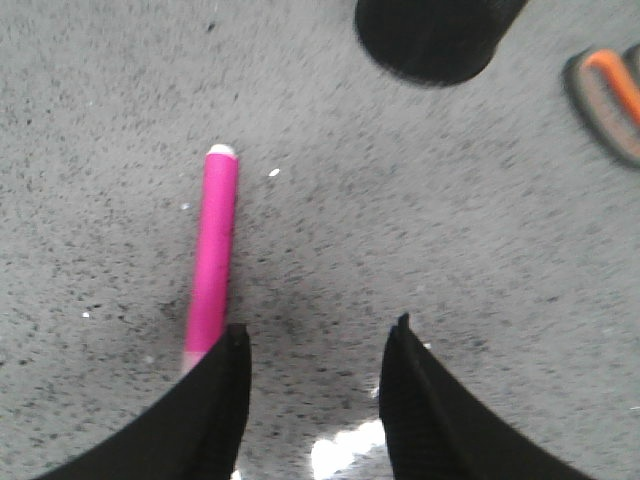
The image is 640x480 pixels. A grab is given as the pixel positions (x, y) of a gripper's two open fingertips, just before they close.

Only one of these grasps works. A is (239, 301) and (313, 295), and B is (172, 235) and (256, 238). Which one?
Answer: B

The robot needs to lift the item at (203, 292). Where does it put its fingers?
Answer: [[174, 246], [253, 252]]

